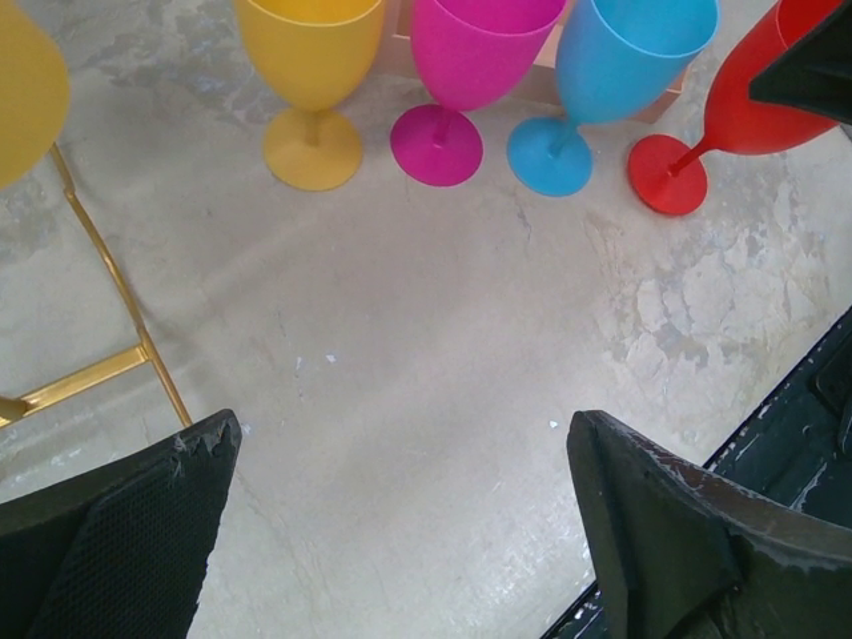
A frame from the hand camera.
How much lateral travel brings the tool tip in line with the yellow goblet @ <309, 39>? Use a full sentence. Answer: Relative to the jaws, the side-to-side position of the yellow goblet @ <309, 39> is 5.9 cm to the left.
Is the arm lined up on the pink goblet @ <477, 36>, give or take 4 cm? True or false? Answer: true
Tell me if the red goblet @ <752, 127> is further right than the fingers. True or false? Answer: true
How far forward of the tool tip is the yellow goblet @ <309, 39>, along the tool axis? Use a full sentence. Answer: The approach depth from the fingertips to the yellow goblet @ <309, 39> is about 21.2 cm.
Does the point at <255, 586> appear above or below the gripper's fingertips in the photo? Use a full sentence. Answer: The point at <255, 586> appears below the gripper's fingertips in the photo.
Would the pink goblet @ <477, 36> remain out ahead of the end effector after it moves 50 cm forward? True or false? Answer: false
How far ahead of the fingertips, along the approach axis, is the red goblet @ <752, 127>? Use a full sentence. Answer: Along the gripper's pointing direction, the red goblet @ <752, 127> lies ahead of the fingertips by 25.8 cm.
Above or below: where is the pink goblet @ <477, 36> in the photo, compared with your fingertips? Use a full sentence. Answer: In the photo, the pink goblet @ <477, 36> is above the fingertips.
